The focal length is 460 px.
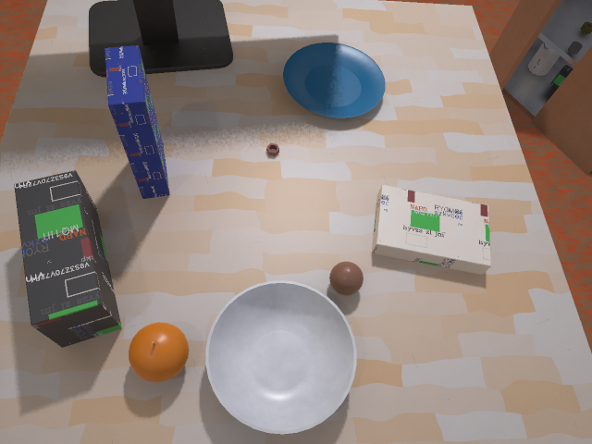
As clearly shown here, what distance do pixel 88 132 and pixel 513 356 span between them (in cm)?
63.3

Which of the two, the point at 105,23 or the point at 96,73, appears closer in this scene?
the point at 96,73

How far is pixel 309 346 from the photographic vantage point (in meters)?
0.53

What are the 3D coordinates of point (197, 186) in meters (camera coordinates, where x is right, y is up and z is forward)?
(-0.134, 0.048, 0.628)

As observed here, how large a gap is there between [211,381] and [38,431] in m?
0.18

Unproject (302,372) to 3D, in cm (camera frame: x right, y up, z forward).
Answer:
(0.8, -16.9, 51.9)

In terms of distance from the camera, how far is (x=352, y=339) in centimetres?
50.3

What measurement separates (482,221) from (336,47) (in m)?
0.37

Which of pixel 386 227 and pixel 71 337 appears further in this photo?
pixel 386 227

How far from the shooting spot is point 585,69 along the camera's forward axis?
53.21 inches

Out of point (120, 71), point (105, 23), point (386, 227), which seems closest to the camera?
point (120, 71)

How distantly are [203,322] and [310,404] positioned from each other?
0.504ft

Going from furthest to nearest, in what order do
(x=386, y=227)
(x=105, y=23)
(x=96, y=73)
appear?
(x=105, y=23) → (x=96, y=73) → (x=386, y=227)

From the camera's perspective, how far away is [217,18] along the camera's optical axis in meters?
0.78

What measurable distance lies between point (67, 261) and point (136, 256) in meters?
0.11

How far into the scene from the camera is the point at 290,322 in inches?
21.41

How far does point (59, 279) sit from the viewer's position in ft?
1.51

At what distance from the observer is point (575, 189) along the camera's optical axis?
1.47 meters

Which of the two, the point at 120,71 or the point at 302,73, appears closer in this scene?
the point at 120,71

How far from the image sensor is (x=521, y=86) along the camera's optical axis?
64.90 inches

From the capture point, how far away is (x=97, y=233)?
1.794 ft

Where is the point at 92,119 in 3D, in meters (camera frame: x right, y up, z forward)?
(-0.293, 0.147, 0.665)

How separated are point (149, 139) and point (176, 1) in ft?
1.31
